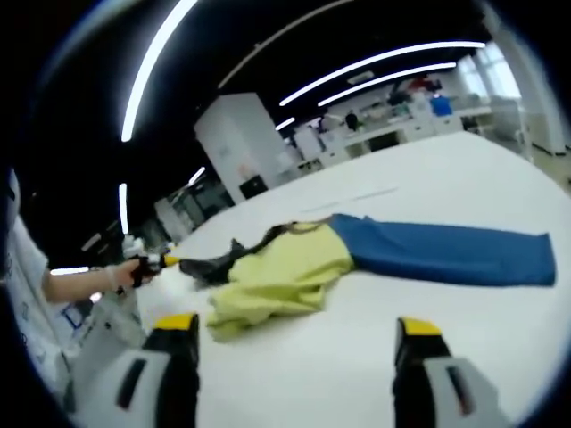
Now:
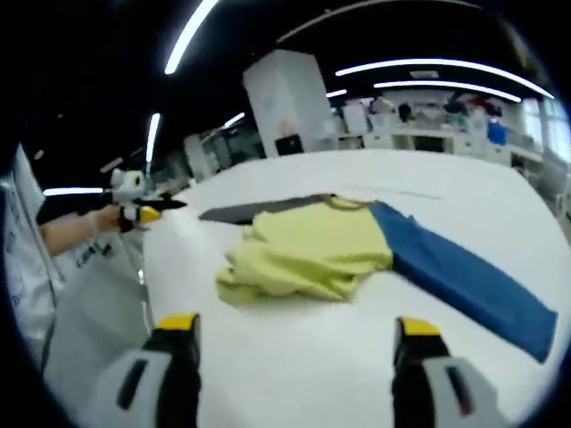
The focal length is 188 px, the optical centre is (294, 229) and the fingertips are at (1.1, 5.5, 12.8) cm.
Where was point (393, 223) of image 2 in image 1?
[350, 228]
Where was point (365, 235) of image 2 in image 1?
[326, 247]
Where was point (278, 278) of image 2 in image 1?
[254, 307]
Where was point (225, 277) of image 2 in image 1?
[211, 320]
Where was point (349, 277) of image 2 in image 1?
[316, 288]
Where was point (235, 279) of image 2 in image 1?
[219, 318]
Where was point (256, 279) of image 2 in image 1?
[236, 314]
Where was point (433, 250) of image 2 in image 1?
[391, 238]
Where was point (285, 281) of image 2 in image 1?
[260, 307]
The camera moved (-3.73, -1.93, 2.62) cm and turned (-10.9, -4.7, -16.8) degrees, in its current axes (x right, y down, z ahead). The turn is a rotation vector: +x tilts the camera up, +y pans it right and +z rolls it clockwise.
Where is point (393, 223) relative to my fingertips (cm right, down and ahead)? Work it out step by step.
Same point in image 1: (350, 228)
Lens distortion: too large to triangulate
Depth ≈ 30.5 cm
Right of the camera ≈ 17.8 cm
Down from the camera ≈ -1.1 cm
From the fingertips = (right, down, depth) - fingertips = (17.8, -1.1, 30.5) - (1.1, 5.5, 12.8) = (16.7, -6.6, 17.7) cm
If I closed now, would that point be between the fingertips? no
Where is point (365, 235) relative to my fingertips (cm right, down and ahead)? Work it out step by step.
Same point in image 1: (326, 247)
Lens distortion: too large to triangulate
Depth ≈ 29.6 cm
Right of the camera ≈ 11.8 cm
Down from the camera ≈ 1.0 cm
From the fingertips = (right, down, depth) - fingertips = (11.8, 1.0, 29.6) - (1.1, 5.5, 12.8) = (10.7, -4.5, 16.8) cm
If I closed now, would that point be between the fingertips? no
